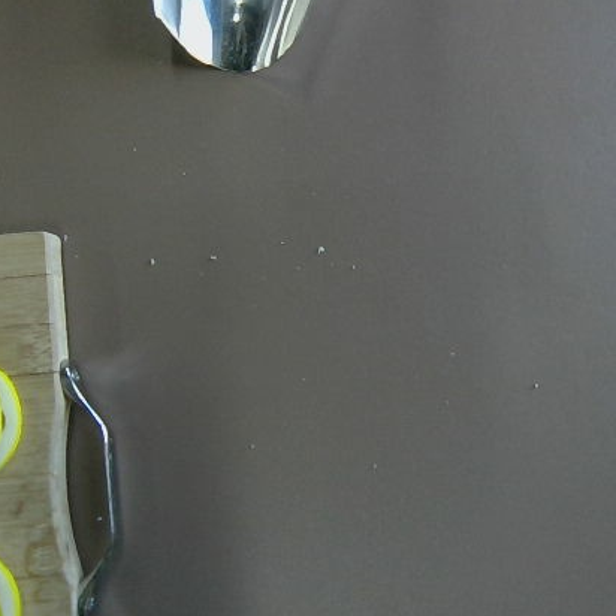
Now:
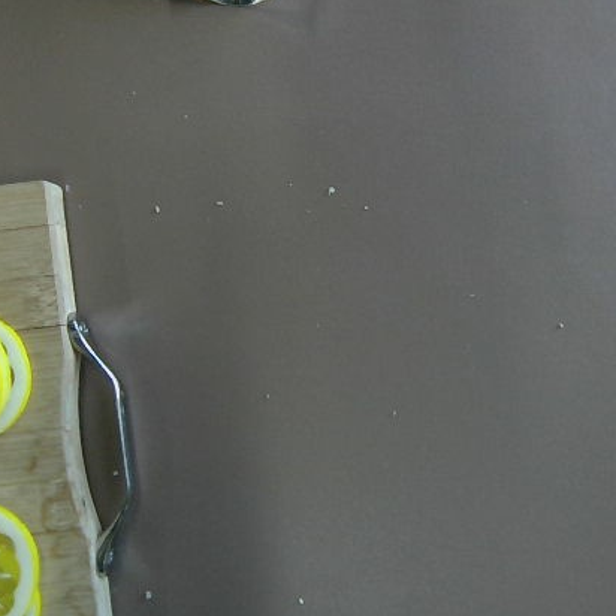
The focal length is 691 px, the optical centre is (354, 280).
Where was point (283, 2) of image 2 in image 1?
[281, 70]
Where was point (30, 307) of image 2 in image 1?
[24, 353]
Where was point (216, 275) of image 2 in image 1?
[206, 327]
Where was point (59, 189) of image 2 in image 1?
[58, 239]
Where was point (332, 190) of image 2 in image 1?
[322, 250]
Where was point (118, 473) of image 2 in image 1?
[103, 519]
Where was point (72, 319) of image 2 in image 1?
[64, 366]
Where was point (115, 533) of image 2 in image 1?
[97, 578]
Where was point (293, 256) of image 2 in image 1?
[282, 311]
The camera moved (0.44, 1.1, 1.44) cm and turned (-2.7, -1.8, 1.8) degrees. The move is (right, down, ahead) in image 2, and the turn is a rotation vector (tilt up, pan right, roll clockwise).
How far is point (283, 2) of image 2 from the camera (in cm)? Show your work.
Same point in image 1: (281, 70)
Lens distortion: small
Corrected for the turn = (281, 70) rotated by (2.7, 1.8, -1.8) degrees = (295, 37)
Disparity in y = 37 − 2 = 35 px
Pixels from centre = 37 − 280 = -243 px
Depth = (focal length × move down − pixels from centre × move ahead) ÷ disparity = (691 × 1.1 − (-243) × 1.44) ÷ 35 = (760.1 − (-349.92)) ÷ 35 = 1110.02 ÷ 35 = 31.7 cm
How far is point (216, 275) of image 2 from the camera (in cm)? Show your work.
Same point in image 1: (206, 327)
Lens distortion: small
Corrected for the turn = (206, 327) rotated by (2.7, 1.8, -1.8) degrees = (230, 298)
Disparity in y = 298 − 275 = 23 px
Pixels from centre = 298 − 280 = 18 px
Depth = (focal length × move down − pixels from centre × move ahead) ÷ disparity = (691 × 1.1 − 18 × 1.44) ÷ 23 = (760.1 − 25.92) ÷ 23 = 734.18 ÷ 23 = 31.9 cm
